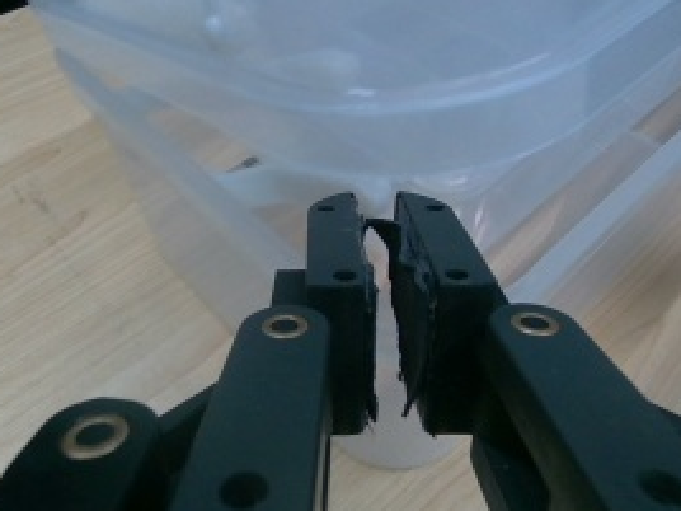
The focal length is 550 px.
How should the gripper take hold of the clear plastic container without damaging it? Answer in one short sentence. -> Grip it gently by its rim or edge, without squeezing hard.
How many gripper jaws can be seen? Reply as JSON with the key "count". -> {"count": 2}
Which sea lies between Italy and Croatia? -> The Adriatic Sea
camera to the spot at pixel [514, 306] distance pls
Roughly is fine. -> 82 millimetres
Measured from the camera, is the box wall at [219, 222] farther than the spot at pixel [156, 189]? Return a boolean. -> false
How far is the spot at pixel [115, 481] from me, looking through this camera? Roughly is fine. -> 54 millimetres
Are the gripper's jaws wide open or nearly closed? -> Nearly closed
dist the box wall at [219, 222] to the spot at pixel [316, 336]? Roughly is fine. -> 76 millimetres
